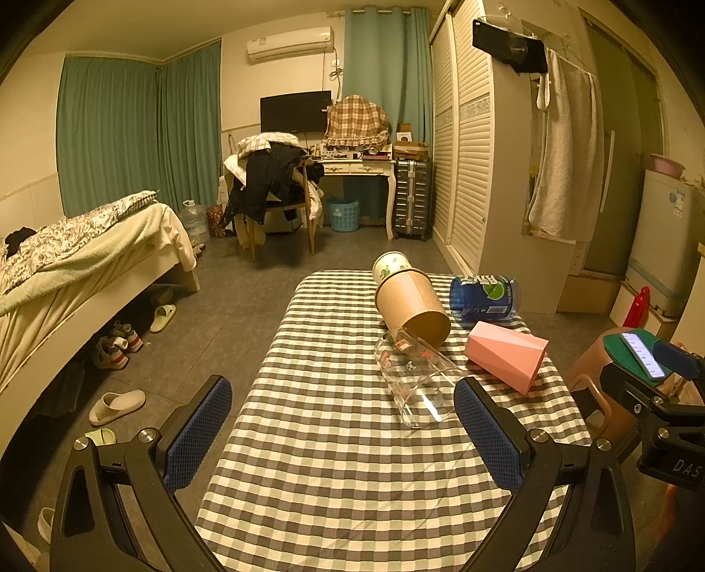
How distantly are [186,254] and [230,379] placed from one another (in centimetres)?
86.5

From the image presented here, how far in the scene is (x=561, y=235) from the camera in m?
1.02

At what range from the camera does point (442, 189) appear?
6.698 ft

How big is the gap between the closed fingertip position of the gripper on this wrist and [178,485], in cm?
9.2

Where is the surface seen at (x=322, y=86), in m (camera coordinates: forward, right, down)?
(2.105, -0.204, -2.166)

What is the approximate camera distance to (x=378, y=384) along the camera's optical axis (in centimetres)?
30.0

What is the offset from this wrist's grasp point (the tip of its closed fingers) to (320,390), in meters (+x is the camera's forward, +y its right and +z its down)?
(0.163, -0.026, 0.067)

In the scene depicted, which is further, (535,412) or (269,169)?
(269,169)

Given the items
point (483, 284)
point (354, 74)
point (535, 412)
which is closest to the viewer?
point (535, 412)

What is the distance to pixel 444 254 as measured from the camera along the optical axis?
199.4cm

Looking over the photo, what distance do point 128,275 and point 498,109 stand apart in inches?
73.94

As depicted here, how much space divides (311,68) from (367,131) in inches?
38.76

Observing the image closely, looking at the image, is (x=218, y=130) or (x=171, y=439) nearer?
(x=171, y=439)

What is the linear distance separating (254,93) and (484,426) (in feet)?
10.79

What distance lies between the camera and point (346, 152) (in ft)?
7.13

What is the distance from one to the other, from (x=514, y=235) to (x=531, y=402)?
1.16m

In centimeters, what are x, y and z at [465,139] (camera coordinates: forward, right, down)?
(142.3, 80.9, -106.8)

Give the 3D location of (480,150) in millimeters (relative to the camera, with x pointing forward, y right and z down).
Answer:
(1188, 763, -834)

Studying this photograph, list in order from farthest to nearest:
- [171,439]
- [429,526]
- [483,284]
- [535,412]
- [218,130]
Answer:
[218,130] → [483,284] → [535,412] → [429,526] → [171,439]

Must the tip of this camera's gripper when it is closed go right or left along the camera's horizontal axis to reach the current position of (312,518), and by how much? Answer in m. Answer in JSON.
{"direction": "left", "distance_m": 0.024}

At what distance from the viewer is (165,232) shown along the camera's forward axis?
48.57 inches

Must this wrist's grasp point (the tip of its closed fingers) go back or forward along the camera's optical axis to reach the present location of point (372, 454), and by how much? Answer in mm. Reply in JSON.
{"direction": "forward", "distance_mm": 90}

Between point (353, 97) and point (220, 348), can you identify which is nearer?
point (220, 348)

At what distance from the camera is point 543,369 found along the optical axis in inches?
11.27

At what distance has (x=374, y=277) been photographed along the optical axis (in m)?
0.48

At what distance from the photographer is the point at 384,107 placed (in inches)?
84.21

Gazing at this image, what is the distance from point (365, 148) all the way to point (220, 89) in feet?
6.39
